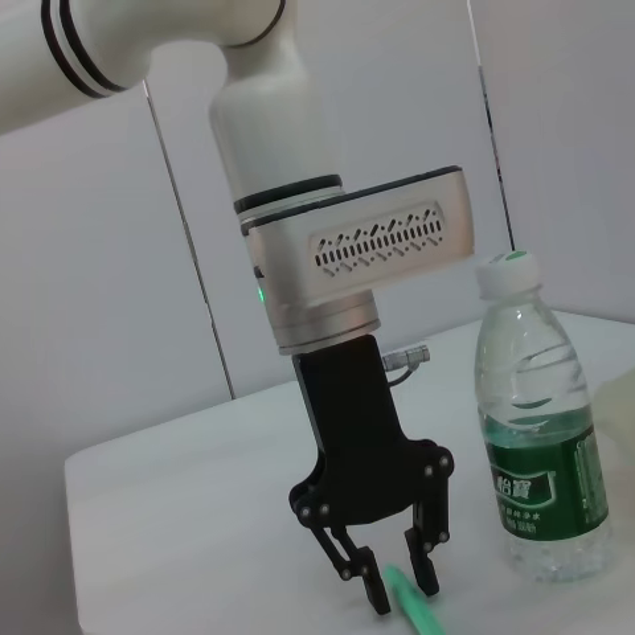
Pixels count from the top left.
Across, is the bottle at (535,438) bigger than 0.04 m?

yes

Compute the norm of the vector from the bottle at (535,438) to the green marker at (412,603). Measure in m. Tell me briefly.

That's roughly 0.109 m.

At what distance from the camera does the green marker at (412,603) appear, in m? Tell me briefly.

Close to 0.425 m.

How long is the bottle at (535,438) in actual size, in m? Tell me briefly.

My estimate is 0.177 m.

